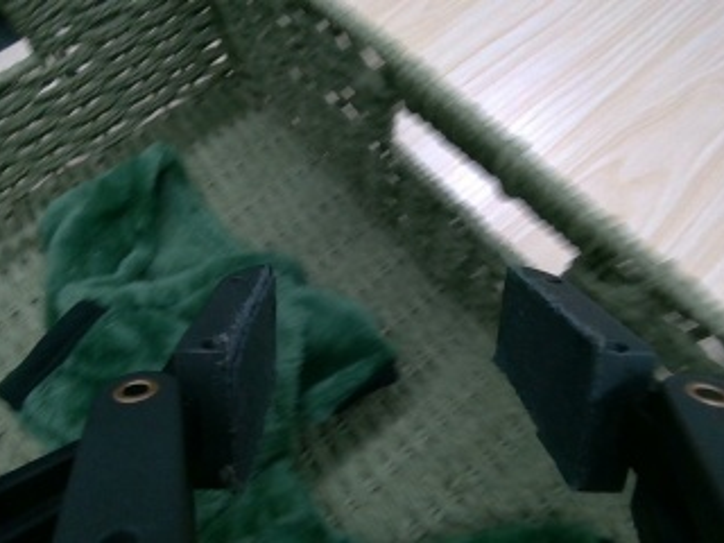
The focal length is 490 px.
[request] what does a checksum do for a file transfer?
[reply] It lets you check that the file arrived without being corrupted.
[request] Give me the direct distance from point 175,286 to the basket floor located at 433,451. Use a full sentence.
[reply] The estimated distance from the basket floor located at 433,451 to point 175,286 is 13.5 centimeters.
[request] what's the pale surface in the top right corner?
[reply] light wood-grain surface
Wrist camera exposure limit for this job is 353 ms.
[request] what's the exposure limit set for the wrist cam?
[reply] The wrist camera exposure limit is 353 ms.
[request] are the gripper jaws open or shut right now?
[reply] The gripper jaws are open.
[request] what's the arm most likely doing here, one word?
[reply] Picking
